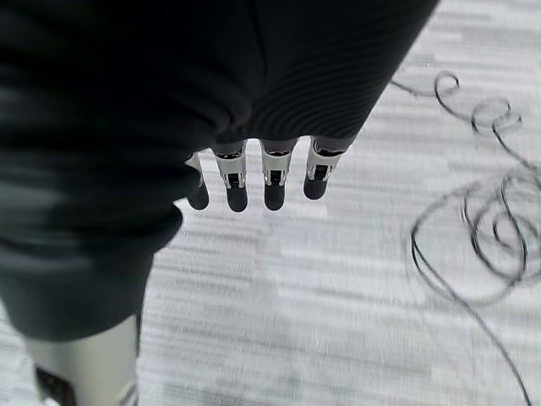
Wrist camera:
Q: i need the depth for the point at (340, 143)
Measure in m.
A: About 0.095 metres.
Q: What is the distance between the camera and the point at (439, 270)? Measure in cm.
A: 53.5 centimetres.
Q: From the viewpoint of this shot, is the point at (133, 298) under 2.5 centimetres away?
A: no
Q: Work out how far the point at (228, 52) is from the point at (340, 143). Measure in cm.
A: Roughly 5.7 centimetres in a straight line.
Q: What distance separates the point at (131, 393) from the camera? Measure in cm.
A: Around 8.5 centimetres.
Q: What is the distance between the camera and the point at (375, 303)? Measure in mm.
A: Somewhere near 546 millimetres.
